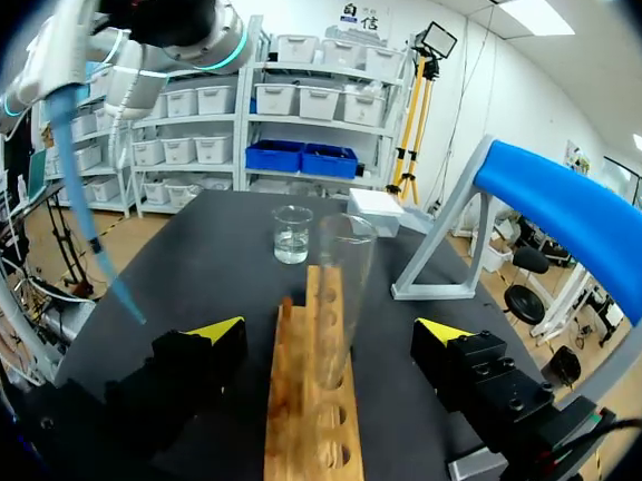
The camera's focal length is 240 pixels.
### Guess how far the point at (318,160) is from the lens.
Somewhere near 164 cm.

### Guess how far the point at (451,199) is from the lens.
Somewhere near 28 cm.

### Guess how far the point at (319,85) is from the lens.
Somewhere near 174 cm.

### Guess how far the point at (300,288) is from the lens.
Somewhere near 35 cm.

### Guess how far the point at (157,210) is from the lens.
Somewhere near 189 cm.

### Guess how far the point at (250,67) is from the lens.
Somewhere near 131 cm.

